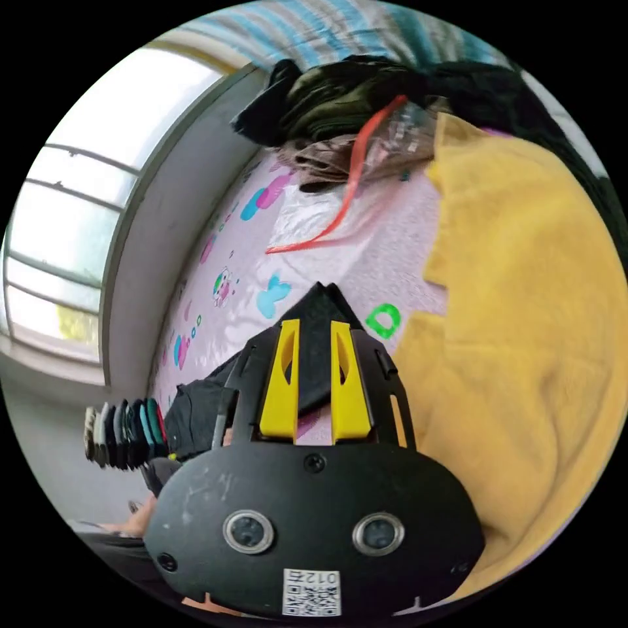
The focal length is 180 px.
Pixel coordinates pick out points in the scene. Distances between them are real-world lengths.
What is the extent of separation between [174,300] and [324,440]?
4.239ft

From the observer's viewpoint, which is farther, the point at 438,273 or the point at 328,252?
the point at 328,252

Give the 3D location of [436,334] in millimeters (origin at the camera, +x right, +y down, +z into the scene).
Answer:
(143, 16, 188)

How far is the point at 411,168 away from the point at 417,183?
4.9 cm

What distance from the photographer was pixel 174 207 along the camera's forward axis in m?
0.752

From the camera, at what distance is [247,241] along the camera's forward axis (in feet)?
1.764

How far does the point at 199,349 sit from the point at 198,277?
39.2 centimetres

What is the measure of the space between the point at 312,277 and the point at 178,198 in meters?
1.066

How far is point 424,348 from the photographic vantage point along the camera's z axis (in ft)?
0.634

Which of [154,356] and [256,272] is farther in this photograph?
[154,356]

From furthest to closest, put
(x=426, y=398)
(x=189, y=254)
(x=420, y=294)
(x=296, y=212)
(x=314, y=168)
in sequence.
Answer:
(x=189, y=254) > (x=296, y=212) > (x=314, y=168) > (x=420, y=294) > (x=426, y=398)

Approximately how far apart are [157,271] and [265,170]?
923mm

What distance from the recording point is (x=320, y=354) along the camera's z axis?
0.270 metres

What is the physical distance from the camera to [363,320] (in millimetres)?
265

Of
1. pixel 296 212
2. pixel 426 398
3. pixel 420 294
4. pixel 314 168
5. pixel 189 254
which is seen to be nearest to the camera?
pixel 426 398

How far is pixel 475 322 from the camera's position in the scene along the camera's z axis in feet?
0.392

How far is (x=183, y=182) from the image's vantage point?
0.693 meters

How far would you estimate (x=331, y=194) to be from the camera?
35.8cm

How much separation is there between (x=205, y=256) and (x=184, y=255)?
0.400m

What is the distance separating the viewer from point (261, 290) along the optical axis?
427mm

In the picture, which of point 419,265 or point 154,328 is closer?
point 419,265

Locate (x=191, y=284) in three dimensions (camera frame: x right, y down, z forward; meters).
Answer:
(-0.640, -0.186, 0.819)

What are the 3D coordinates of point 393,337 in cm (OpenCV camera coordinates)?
(10.6, 2.2, 23.4)
